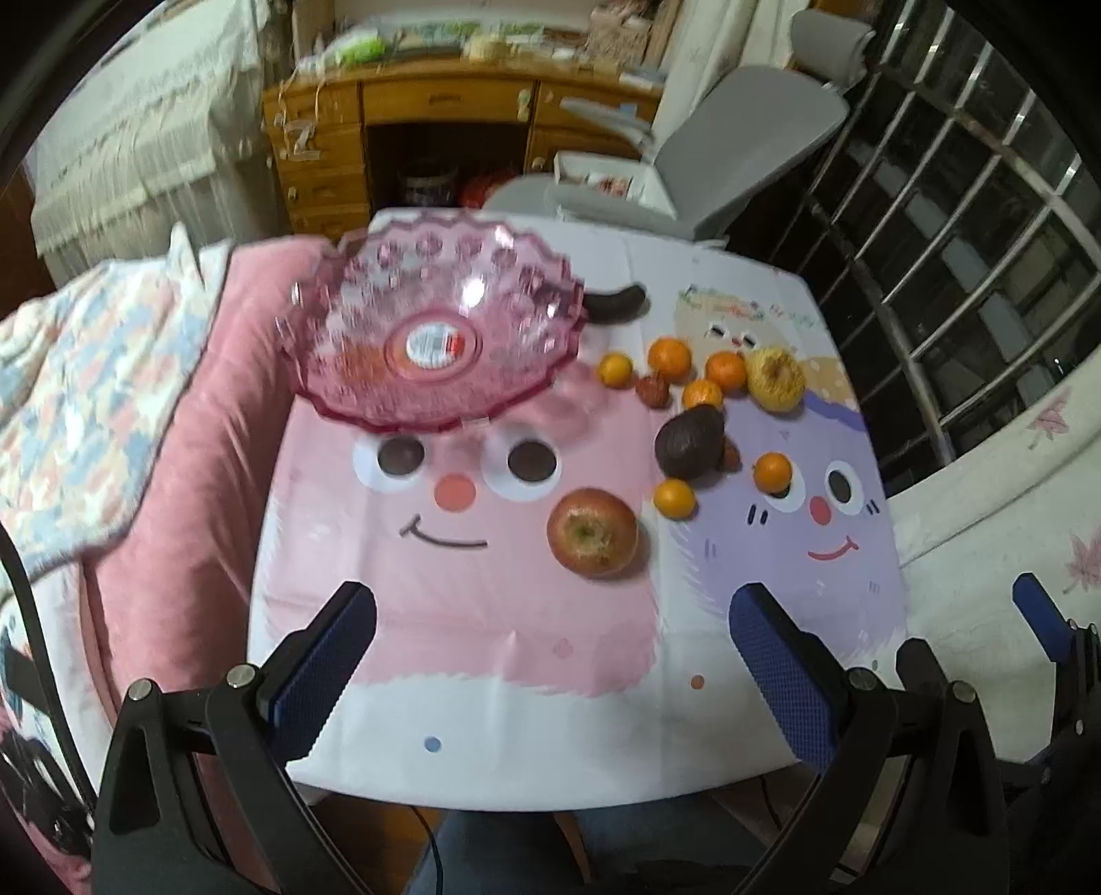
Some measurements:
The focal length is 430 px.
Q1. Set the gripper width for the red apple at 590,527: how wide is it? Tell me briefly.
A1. 6.7 cm wide.

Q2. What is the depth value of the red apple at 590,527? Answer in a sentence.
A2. I'd estimate 29.3 cm.

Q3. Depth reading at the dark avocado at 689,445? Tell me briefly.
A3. Somewhere near 33.5 cm.

